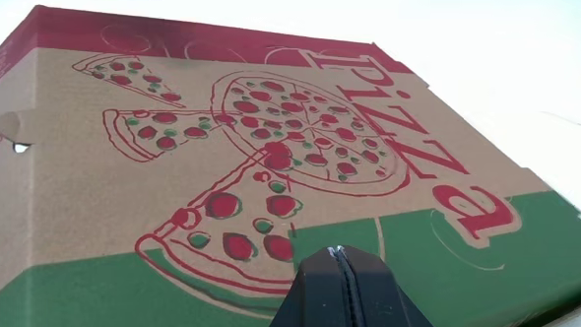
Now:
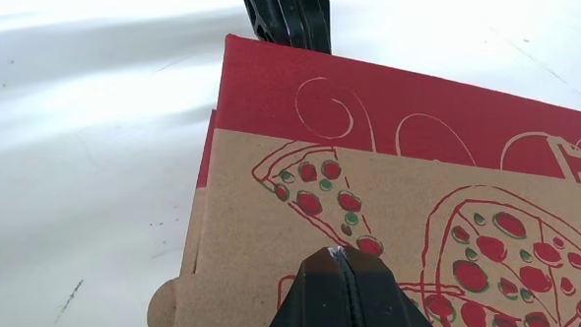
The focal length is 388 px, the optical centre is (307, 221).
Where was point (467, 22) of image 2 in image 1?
[280, 16]
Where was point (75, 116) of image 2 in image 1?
out of view
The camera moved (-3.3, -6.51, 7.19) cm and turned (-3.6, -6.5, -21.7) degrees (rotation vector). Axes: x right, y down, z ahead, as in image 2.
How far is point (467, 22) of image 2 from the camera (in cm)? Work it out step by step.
In image 1: (280, 16)
Lens distortion: small
Without the rotation = (280, 16) rotated by (3.6, 6.5, 21.7) degrees = (409, -5)
Shift in x = 409 - 467 = -58 px
Pixels from centre = 409 - 307 = 102 px
Depth = (focal length × move right - pixels from centre × move ahead) / shift = (388 × (-3.3) - 102 × 7.19) / (-58) = (-1280.4 - 733.38) / (-58) = -2013.78 / (-58) = 34.7 cm
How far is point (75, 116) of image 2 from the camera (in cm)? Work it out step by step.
In image 1: out of view, so can't triangulate
Depth by eye ≈ 25.7 cm
